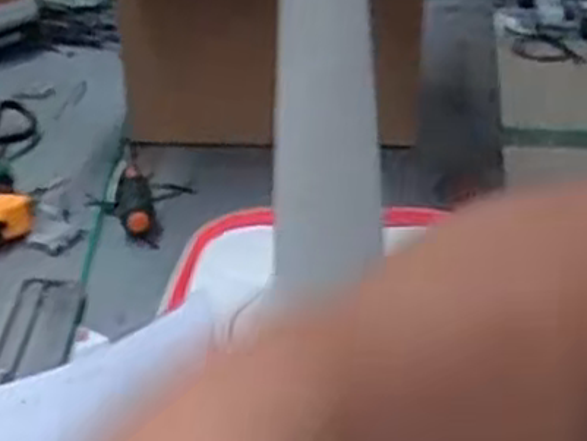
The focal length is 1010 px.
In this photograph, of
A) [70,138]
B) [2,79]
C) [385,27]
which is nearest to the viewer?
[385,27]

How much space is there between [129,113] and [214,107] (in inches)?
3.98

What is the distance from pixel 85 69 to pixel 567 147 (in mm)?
1494

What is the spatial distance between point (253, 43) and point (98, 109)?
0.288 m

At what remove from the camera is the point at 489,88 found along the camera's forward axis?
4.242 feet

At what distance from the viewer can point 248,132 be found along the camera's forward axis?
1.173m

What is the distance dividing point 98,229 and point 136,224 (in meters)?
0.055

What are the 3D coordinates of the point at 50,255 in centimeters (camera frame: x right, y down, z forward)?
(-20.5, 3.0, 84.8)

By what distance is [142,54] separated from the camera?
1.044 metres

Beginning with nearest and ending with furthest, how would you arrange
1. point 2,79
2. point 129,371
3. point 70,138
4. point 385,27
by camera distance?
1. point 129,371
2. point 385,27
3. point 70,138
4. point 2,79

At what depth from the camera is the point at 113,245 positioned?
2.889 feet

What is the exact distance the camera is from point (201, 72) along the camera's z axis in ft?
3.509

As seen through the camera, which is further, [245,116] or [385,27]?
[245,116]

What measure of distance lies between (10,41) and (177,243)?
0.642 m

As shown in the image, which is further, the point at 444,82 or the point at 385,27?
the point at 444,82

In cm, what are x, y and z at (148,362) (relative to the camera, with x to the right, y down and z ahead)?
(-8.7, 8.5, 60.8)

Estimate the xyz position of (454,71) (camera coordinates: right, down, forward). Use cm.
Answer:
(20.2, -18.8, 126.4)

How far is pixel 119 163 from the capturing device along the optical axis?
3.343 ft

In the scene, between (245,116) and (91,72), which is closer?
(245,116)

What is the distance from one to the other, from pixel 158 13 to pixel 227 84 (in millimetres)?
146

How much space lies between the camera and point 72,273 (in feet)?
2.681

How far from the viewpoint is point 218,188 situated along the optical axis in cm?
95.0

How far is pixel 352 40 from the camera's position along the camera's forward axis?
593 mm
